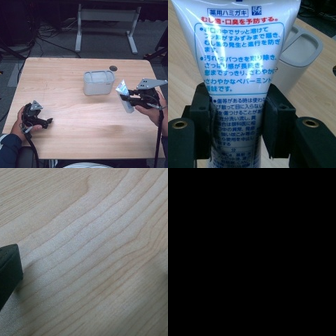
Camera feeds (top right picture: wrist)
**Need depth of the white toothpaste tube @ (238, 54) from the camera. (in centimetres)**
roughly 7.5 centimetres

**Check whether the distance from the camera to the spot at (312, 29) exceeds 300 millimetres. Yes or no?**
yes

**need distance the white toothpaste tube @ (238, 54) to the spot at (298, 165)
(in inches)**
roughly 2.0 inches

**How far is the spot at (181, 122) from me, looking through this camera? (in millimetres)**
roughly 65 millimetres

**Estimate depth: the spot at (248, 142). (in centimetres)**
roughly 8.7 centimetres

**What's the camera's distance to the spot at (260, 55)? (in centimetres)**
roughly 7.7 centimetres

